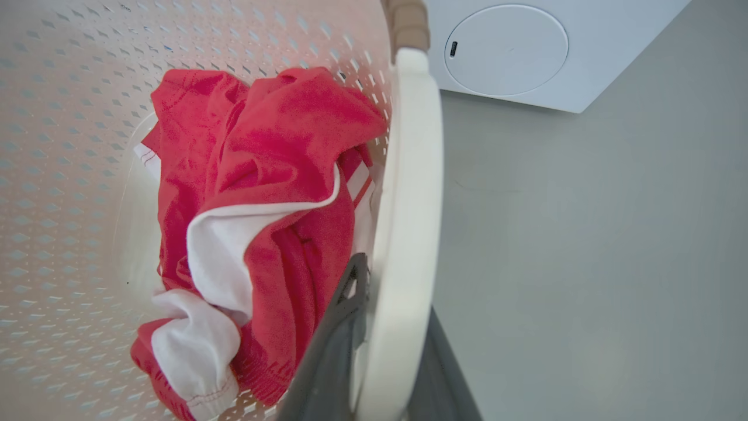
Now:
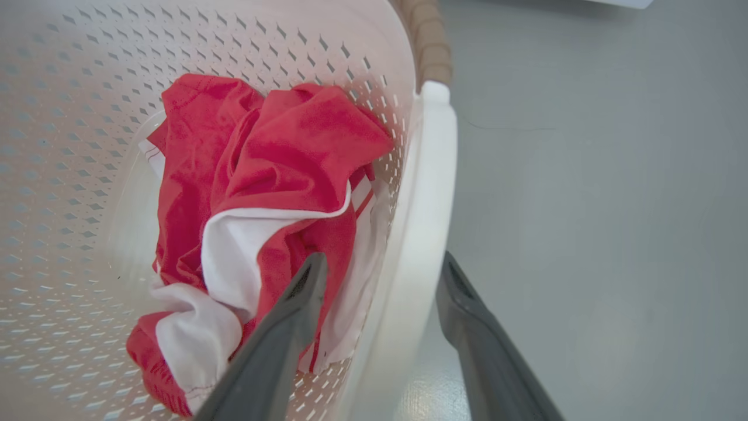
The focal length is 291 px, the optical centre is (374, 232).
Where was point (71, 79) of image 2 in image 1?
[121, 93]
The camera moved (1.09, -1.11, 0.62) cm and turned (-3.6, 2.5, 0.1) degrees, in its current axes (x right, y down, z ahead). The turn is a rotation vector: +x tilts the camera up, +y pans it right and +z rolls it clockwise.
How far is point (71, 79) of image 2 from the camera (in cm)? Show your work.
Match in image 1: (121, 93)
Lens distortion: too large to triangulate
Depth by eye ≈ 19.2 cm
